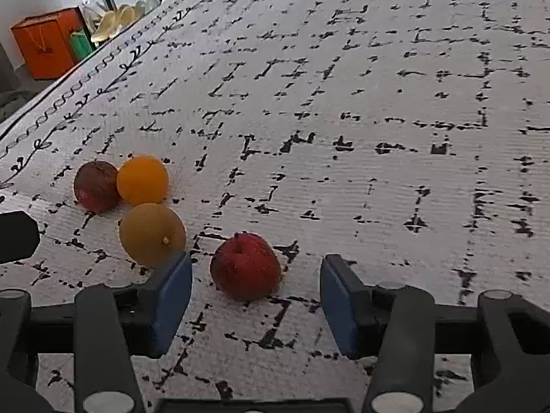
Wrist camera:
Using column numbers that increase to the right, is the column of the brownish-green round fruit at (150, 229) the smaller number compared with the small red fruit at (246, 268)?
Yes
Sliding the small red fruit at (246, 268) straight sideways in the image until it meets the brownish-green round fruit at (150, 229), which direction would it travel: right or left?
Left
